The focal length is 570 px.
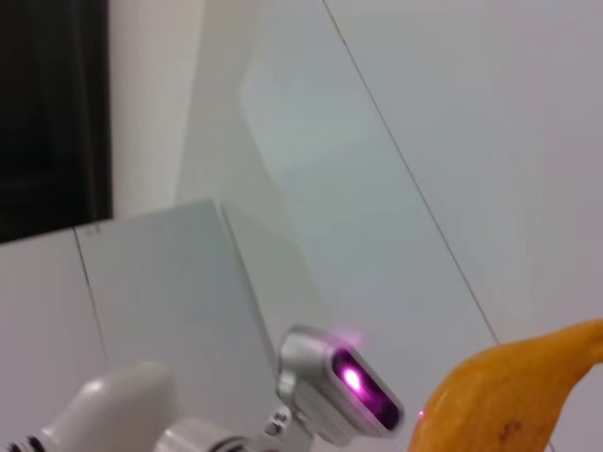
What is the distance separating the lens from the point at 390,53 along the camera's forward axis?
68.1cm

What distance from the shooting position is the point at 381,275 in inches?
31.89

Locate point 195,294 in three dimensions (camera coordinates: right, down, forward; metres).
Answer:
(-0.271, 0.160, 1.374)

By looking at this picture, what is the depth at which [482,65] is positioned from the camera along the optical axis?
55.6 centimetres

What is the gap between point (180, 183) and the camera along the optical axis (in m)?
1.791

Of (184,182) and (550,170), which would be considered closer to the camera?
(550,170)

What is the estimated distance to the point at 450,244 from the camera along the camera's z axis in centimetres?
65.8

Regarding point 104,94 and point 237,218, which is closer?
point 237,218

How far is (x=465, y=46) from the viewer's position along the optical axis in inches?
22.45

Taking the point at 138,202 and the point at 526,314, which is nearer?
the point at 526,314

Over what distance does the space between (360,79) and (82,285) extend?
2.923ft

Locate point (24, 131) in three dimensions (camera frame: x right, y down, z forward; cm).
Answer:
(-159.5, -54.3, 323.6)

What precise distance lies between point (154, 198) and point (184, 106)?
2.378ft

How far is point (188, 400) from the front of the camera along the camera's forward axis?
1277 mm

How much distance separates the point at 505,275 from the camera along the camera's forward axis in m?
0.591

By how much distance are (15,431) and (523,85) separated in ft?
3.889

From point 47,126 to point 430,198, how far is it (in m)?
3.028

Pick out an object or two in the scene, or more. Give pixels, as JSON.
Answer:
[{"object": "banana", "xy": [509, 405]}]
